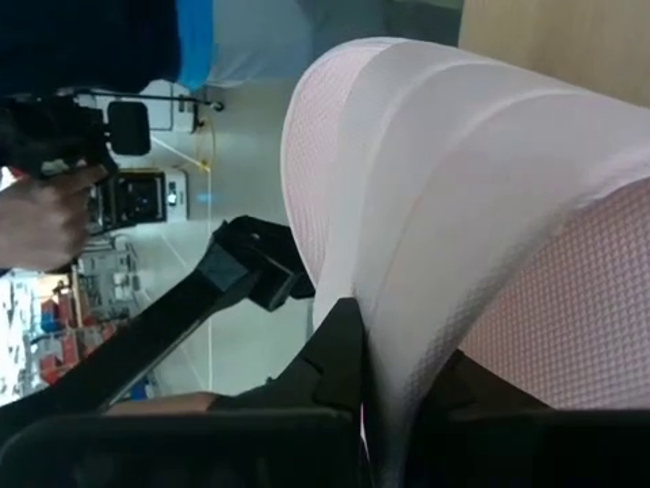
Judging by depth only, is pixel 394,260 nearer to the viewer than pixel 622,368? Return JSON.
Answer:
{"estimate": true}
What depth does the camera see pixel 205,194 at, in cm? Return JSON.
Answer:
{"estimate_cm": 366.1}
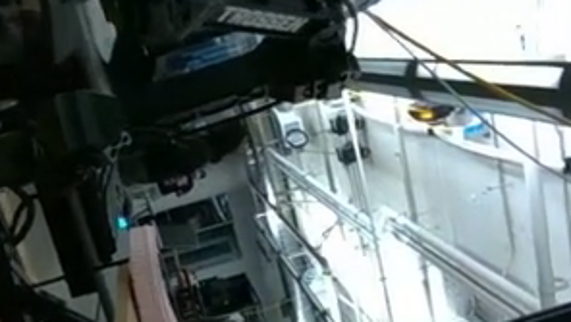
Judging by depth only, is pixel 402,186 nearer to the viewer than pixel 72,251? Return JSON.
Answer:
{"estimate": false}
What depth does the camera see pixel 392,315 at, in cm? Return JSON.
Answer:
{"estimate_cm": 437.7}
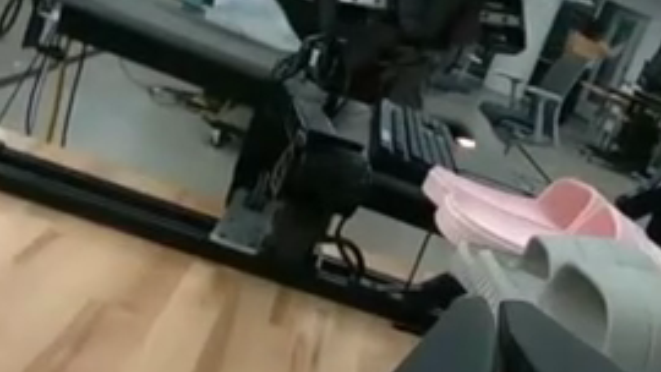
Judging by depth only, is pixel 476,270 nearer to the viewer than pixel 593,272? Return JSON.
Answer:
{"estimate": false}
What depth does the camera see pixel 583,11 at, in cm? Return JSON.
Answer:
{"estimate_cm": 495.9}
